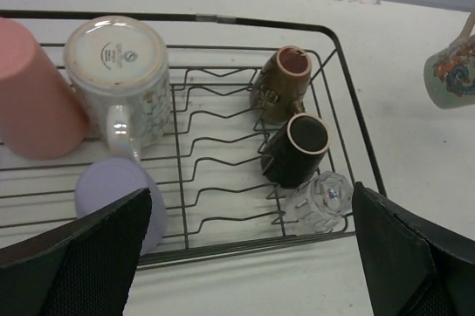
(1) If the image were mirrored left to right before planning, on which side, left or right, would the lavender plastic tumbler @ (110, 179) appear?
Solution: right
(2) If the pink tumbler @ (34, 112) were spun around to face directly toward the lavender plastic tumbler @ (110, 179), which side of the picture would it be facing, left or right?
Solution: right
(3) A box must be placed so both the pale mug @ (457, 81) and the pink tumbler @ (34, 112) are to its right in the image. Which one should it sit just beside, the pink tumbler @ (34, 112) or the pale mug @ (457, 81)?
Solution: the pink tumbler
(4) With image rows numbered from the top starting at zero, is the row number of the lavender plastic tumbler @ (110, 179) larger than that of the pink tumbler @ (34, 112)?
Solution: yes
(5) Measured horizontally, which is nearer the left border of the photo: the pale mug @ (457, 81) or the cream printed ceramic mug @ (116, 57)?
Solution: the cream printed ceramic mug
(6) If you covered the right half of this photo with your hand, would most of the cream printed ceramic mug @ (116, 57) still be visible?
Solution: yes
